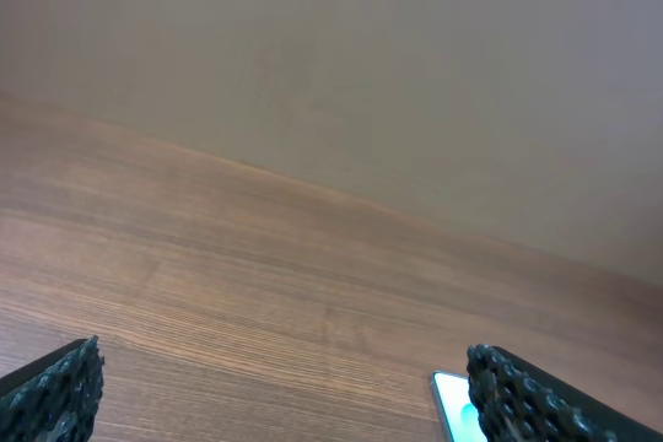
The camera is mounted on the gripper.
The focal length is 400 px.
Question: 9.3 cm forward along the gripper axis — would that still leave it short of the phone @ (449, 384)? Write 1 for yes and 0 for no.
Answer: 1

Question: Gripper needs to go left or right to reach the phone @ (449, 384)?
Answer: right

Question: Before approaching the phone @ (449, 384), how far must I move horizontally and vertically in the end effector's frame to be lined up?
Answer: 13.5 cm to the right, 20.3 cm down

